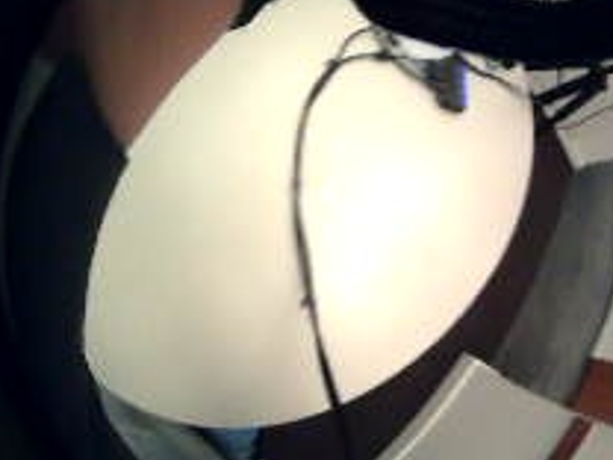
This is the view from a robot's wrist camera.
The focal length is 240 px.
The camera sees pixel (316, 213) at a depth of 0.239 m.
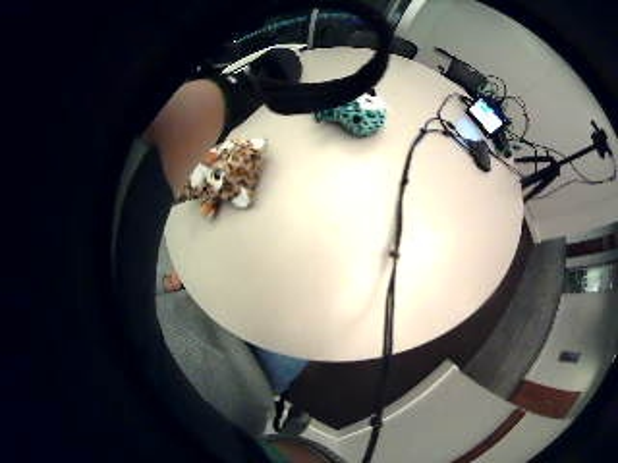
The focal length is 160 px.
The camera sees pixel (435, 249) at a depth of 0.216 m.
